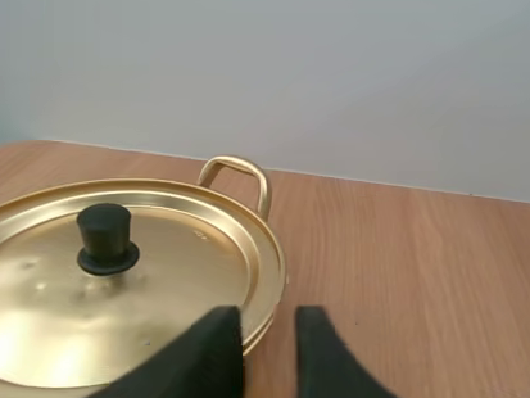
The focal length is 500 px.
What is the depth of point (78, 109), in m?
0.49
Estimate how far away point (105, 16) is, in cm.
43.7
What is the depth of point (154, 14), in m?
0.43
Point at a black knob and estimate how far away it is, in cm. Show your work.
Pixel: (107, 253)
Edge pixels: (108, 203), (108, 274)
Apparent size = 274 - 203 = 71 px
Physical size ≈ 3.1 cm
Distance = focal length · physical size / apparent size = 500 · 3.1 / 71 = 21.8 cm
